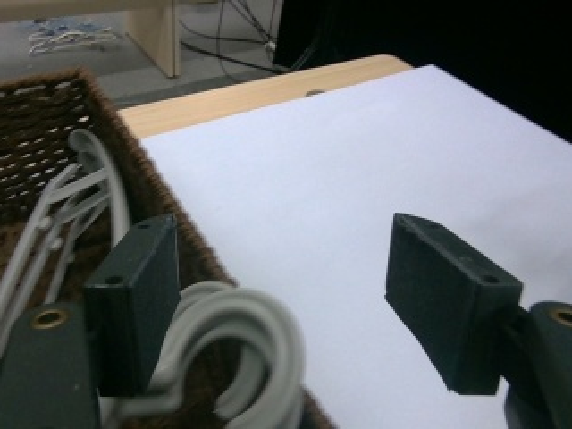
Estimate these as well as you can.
the spot at pixel (562, 399) distance to camera (meters): 0.054
the spot at pixel (240, 186) range from camera (meters): 0.411
the spot at pixel (335, 217) camera depth (meters): 0.407
the spot at pixel (469, 403) depth estimate (meters): 0.299
